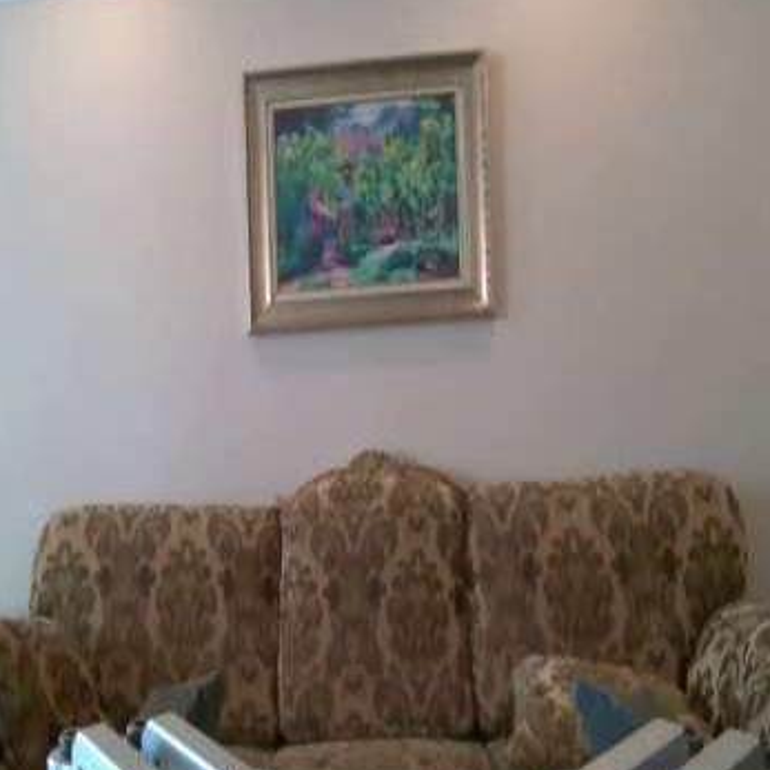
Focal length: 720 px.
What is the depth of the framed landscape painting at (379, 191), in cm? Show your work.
True size ≈ 77.9 cm
Endpoints: (248, 202), (489, 183)
Apparent size = √((489 − 248)² + (202 − 183)²) = 242 px
Depth = focal length × true size / apparent size = 720 × 77.9 / 242 = 231.8 cm
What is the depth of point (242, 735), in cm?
193.5
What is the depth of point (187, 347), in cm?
237.2
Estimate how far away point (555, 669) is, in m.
1.731
